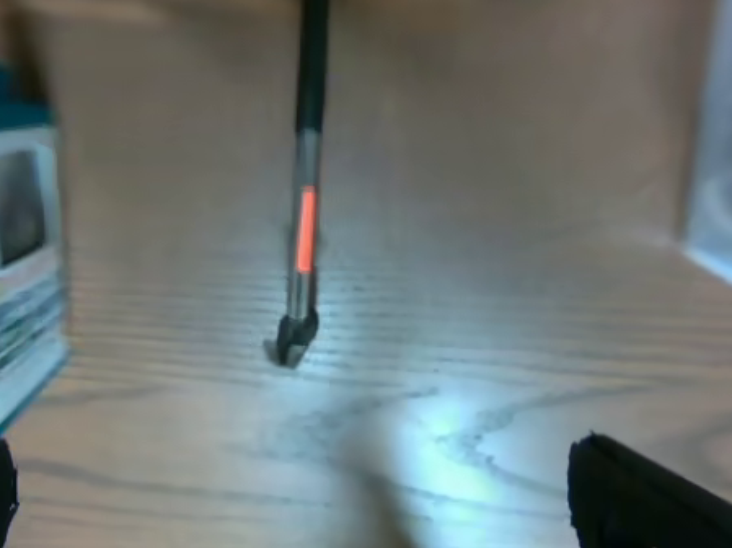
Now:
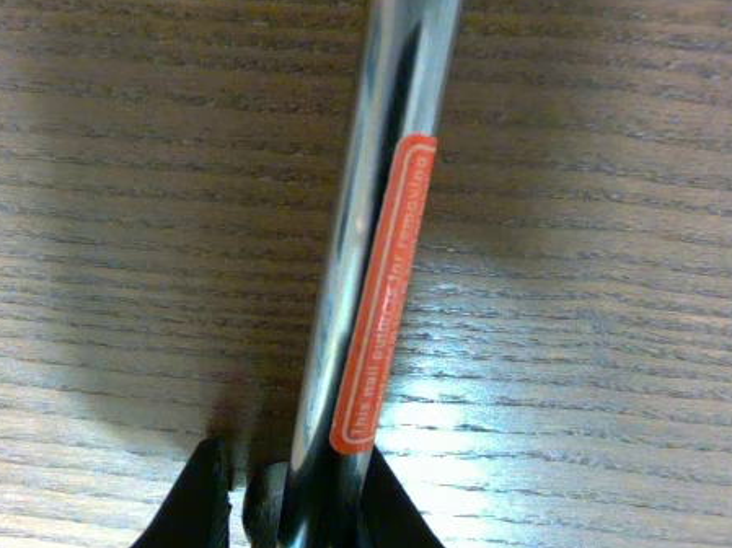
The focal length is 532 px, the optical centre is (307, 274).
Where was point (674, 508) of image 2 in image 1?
[443, 320]
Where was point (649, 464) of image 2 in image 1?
[428, 301]
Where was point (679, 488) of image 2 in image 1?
[442, 311]
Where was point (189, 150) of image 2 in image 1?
[247, 199]
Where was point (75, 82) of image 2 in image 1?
[211, 182]
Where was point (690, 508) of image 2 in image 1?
[450, 320]
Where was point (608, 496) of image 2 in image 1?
[416, 317]
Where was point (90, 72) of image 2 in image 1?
[216, 178]
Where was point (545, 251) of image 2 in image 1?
[367, 222]
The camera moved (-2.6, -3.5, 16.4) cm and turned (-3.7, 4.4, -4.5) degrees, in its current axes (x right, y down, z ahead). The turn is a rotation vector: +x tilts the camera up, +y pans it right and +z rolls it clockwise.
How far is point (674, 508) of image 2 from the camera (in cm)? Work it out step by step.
Same point in image 1: (443, 320)
Lens distortion: small
With the camera's turn undone = (443, 320) rotated by (3.7, -4.4, 4.5) degrees = (397, 294)
Shift in x = 397 − 674 = -277 px
Pixels from centre = 397 − 307 = 90 px
Depth = (focal length × move right − pixels from centre × move ahead) ÷ shift = (532 × (-2.6) − 90 × 16.4) ÷ (-277) = (-1383.2 − 1476) ÷ (-277) = -2859.2 ÷ (-277) = 10.3 cm
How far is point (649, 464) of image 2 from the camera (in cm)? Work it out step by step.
Same point in image 1: (428, 301)
Lens distortion: small
With the camera's turn undone = (428, 301) rotated by (3.7, -4.4, 4.5) degrees = (384, 274)
Shift in x = 384 − 649 = -265 px
Pixels from centre = 384 − 307 = 77 px
Depth = (focal length × move right − pixels from centre × move ahead) ÷ shift = (532 × (-2.6) − 77 × 16.4) ÷ (-265) = (-1383.2 − 1262.8) ÷ (-265) = -2646 ÷ (-265) = 10.0 cm
